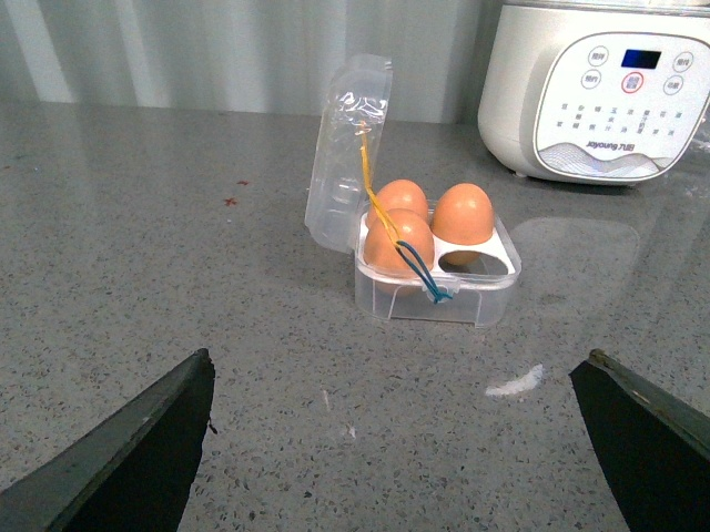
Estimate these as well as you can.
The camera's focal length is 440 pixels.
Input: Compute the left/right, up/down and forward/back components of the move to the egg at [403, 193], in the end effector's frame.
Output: 0.9 inches to the right / 1.2 inches down / 7.8 inches forward.
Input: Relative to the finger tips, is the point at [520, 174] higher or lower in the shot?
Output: Higher.
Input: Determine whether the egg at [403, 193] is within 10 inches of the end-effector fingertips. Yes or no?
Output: Yes.
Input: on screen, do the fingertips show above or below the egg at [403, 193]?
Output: Below.
